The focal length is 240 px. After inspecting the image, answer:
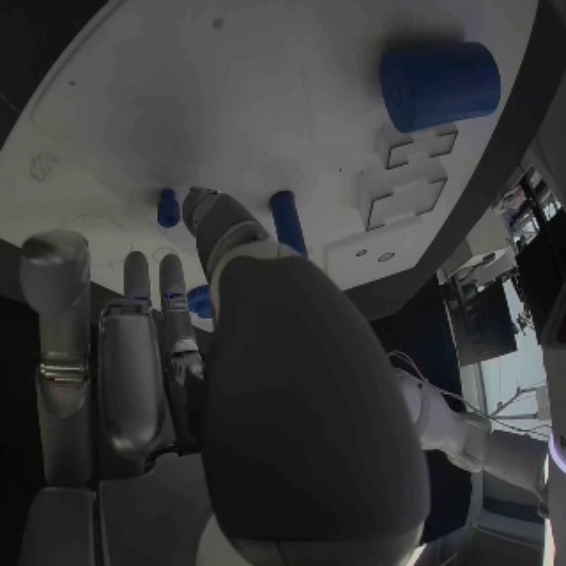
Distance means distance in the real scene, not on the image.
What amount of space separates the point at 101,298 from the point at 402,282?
1.692 feet

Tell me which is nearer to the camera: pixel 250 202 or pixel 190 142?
pixel 190 142

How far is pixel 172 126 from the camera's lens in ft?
0.295

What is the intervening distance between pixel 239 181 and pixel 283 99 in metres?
0.047

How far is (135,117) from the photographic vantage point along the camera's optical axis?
79 millimetres

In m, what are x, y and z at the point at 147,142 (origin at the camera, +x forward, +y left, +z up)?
(0.091, 0.059, 0.054)

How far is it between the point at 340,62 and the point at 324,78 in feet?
0.034

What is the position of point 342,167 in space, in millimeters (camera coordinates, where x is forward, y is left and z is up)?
(164, -44, 65)

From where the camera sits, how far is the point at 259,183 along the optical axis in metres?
0.138

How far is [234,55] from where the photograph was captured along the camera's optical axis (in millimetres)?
76

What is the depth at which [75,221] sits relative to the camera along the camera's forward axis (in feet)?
0.393

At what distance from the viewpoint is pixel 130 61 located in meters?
0.060

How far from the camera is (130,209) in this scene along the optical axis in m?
0.134

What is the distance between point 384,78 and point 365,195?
78mm

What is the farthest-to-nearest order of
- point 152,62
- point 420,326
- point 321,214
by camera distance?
point 420,326, point 321,214, point 152,62

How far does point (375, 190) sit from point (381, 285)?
0.308 metres

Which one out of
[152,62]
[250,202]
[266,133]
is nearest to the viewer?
[152,62]

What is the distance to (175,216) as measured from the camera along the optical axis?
0.116 m

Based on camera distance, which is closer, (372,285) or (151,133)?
(151,133)

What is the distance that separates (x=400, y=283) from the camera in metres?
0.478

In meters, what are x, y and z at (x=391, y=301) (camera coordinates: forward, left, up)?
(0.601, -0.285, -0.033)

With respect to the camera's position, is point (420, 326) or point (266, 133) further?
point (420, 326)

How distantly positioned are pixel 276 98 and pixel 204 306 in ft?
0.691
